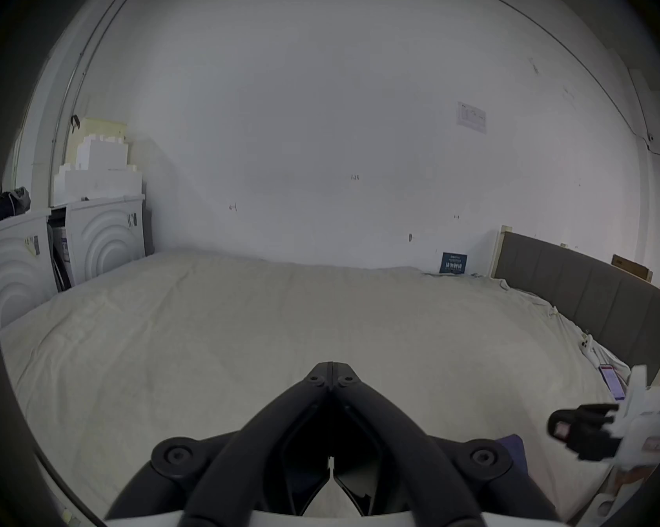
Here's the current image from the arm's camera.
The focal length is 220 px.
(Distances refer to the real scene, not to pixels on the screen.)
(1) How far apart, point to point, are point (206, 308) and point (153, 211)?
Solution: 1075 mm
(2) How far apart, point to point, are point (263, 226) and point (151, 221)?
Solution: 814 mm
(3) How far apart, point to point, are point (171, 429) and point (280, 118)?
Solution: 1277 mm
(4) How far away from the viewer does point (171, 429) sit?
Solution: 211 mm
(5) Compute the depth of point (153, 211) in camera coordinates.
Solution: 1117 mm
